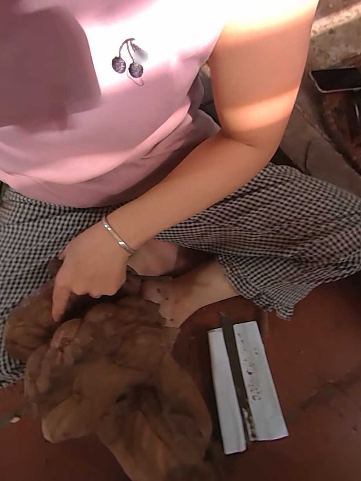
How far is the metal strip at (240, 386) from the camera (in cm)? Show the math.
Opposite edges: (224, 314), (251, 441)
Physical size ≈ 26.5 cm
Size in pixels = √((251 − 224)² + (441 − 314)²) = 130 px
Focal length ≈ 240 px
Distance from the camera = focal length × physical size ÷ size in pixels = 240 × 26.5 ÷ 130 = 48.9 cm
